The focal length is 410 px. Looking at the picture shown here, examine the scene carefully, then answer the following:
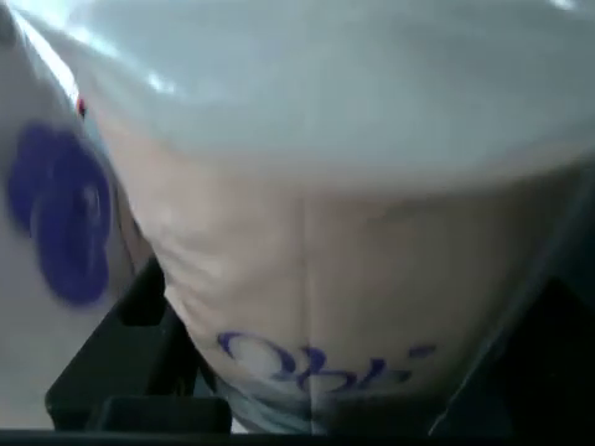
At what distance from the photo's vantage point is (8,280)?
0.14 meters

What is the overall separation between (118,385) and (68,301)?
11.8 centimetres

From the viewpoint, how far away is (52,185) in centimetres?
16.7

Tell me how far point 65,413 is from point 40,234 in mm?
114

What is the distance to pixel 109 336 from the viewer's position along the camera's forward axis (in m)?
0.08

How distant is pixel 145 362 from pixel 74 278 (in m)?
0.12

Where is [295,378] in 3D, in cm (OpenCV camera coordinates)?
(0.0, 2.8, 7.2)

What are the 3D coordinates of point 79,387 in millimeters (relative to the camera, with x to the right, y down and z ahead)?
(-36, 27, 68)

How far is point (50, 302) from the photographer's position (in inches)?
6.26

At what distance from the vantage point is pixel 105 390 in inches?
2.67

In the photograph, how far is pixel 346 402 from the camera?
0.246 ft

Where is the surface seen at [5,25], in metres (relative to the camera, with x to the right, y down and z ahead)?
(-0.115, -0.078, 0.162)

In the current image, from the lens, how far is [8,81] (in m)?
0.16

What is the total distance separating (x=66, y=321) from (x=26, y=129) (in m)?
0.08

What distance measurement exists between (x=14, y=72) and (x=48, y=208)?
55 mm

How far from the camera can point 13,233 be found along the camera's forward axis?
0.15 m

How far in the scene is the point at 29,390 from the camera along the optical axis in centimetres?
15.4

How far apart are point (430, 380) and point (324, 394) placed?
0.02 metres
